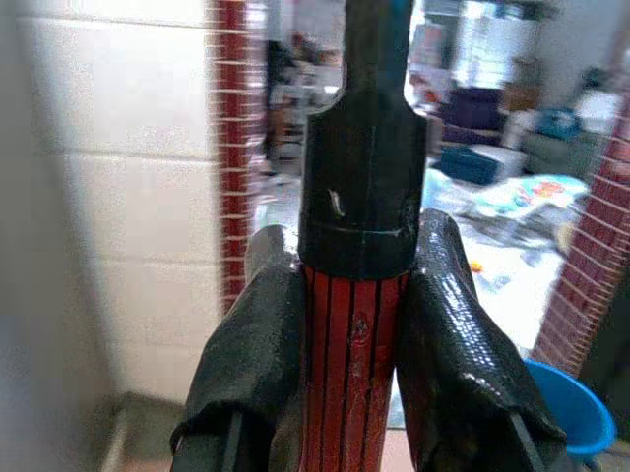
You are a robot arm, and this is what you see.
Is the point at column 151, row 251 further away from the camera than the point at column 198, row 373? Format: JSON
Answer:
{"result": true}
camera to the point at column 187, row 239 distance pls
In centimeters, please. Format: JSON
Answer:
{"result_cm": 85}
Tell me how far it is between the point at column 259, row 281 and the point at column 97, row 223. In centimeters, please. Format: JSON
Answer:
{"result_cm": 88}
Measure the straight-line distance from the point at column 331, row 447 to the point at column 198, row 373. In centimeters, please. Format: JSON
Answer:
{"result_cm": 4}
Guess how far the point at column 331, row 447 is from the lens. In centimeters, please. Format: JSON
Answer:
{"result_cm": 9}
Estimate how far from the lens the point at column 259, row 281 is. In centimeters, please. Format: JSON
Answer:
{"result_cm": 7}
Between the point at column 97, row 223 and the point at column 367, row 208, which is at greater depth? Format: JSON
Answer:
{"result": "point at column 97, row 223"}
